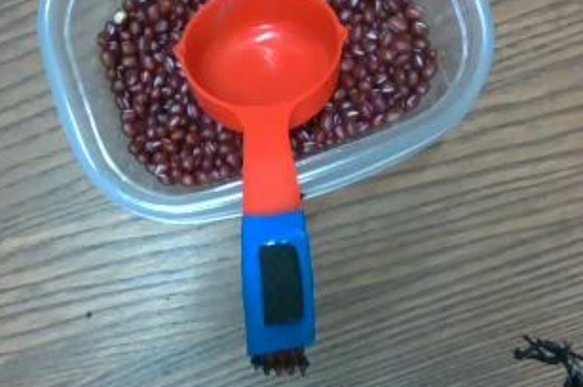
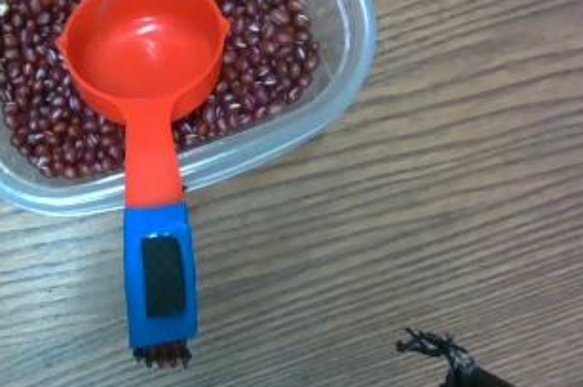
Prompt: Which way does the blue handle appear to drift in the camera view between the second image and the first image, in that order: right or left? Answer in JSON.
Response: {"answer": "right"}

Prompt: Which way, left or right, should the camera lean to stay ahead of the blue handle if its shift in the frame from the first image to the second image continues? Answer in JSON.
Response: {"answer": "left"}

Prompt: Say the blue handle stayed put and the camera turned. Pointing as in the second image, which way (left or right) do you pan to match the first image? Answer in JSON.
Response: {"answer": "left"}

